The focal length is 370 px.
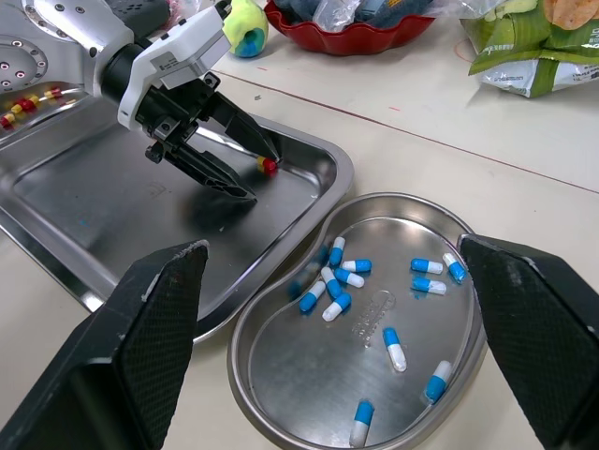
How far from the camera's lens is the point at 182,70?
9.10 inches

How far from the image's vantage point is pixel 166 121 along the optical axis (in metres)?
0.255

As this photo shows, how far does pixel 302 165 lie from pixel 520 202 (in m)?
0.170

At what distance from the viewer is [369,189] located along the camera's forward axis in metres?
0.288

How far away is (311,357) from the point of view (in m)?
0.203

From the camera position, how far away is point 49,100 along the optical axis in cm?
43.9

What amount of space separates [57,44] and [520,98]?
1.325 feet

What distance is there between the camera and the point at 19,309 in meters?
0.237

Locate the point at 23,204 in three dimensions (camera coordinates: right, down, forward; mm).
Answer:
(-236, -17, 309)

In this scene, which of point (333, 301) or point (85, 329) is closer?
point (85, 329)

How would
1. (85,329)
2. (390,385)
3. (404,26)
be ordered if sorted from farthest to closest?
(404,26), (390,385), (85,329)

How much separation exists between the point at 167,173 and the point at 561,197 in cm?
32.1

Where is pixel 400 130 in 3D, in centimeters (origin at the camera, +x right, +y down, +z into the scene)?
(9.4, -8.9, 34.3)

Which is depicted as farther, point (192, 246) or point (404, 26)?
point (404, 26)

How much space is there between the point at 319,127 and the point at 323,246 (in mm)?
159

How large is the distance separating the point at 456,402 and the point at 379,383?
0.125 ft

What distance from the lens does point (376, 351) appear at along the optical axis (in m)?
0.203

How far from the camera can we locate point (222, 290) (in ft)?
0.784

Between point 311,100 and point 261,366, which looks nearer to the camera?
point 261,366

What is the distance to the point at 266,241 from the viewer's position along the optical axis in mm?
267

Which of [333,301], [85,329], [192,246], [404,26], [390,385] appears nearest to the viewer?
[85,329]

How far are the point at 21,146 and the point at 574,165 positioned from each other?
19.27 inches

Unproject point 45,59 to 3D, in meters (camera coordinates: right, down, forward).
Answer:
(-0.176, -0.114, 0.249)
